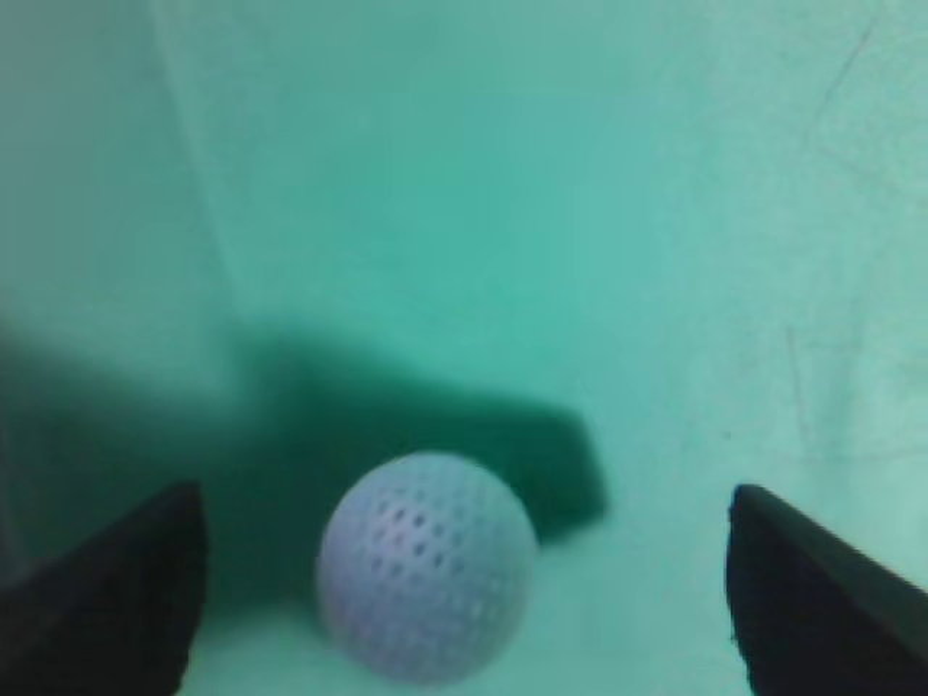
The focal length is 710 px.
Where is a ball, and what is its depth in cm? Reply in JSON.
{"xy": [428, 567], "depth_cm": 11.6}
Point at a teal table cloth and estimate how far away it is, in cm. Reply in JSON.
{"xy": [580, 218], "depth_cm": 15.4}
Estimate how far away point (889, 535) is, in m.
0.15
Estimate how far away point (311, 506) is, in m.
0.15
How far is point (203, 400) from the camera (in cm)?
15.6
